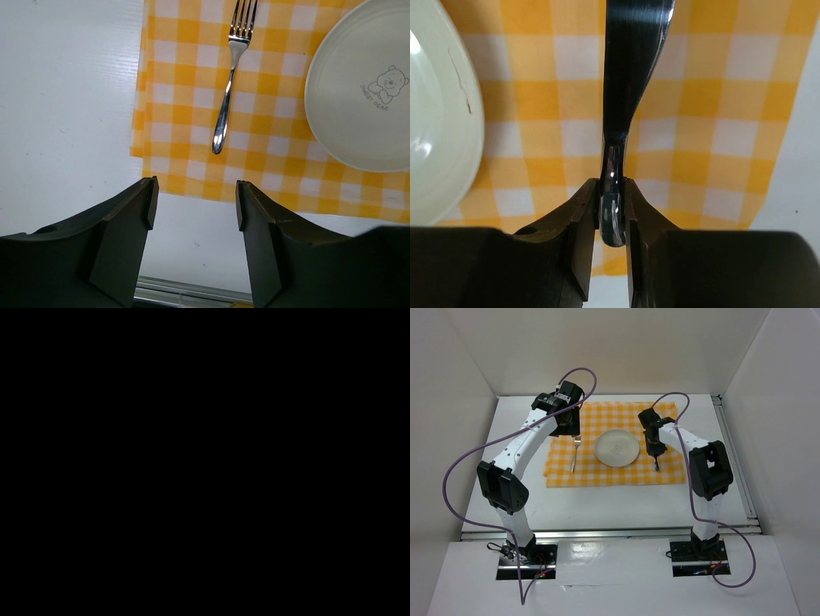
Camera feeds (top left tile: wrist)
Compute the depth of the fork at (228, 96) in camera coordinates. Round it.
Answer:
32 cm
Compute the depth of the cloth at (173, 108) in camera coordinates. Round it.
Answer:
33 cm
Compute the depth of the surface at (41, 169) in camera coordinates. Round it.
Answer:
40 cm
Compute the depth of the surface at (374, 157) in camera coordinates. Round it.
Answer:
32 cm
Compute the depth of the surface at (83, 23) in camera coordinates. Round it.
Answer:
32 cm
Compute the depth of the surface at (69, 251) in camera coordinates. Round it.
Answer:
6 cm
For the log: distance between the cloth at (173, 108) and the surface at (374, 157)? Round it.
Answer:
26 cm
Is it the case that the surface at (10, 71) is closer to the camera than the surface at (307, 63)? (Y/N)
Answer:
N
